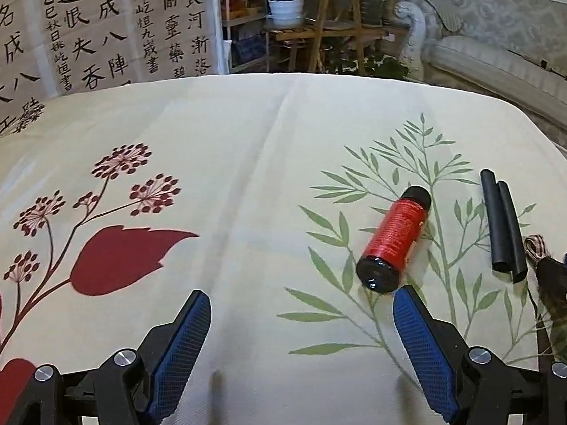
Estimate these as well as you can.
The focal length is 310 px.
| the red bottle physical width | 2 cm |
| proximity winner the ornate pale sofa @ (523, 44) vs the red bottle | The red bottle |
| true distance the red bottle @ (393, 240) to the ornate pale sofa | 220 cm |
